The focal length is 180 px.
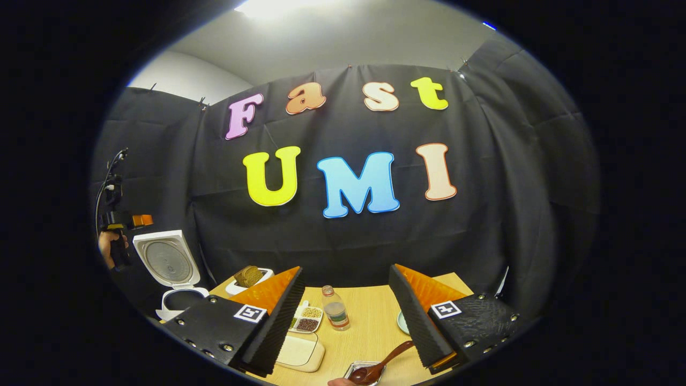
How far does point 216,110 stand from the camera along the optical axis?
2.587 feet

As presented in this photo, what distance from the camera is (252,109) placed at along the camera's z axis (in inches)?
31.52

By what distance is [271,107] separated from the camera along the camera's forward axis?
0.803 metres

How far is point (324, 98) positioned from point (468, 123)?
0.828 meters

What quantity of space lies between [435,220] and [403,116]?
1.988 ft

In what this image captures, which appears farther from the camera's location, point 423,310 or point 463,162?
point 463,162

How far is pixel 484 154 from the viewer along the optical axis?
680mm

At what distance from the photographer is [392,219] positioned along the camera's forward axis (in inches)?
29.04

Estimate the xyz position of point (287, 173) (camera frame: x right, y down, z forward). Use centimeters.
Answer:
(-26.7, -12.3, 77.9)

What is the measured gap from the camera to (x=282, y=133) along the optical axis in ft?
2.586

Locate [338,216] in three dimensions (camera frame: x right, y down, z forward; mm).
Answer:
(-25, 97, 760)

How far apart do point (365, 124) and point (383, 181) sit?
13.12 inches

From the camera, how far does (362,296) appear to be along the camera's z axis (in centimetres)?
56.4

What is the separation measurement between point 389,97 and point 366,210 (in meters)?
0.703

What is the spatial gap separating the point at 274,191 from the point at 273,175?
90 mm

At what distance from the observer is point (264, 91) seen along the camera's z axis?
2.648ft

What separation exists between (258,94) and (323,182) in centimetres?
80.1

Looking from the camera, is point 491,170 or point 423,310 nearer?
point 423,310

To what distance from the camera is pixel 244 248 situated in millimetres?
794

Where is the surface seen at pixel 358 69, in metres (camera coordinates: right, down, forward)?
(0.091, -0.927, 0.813)
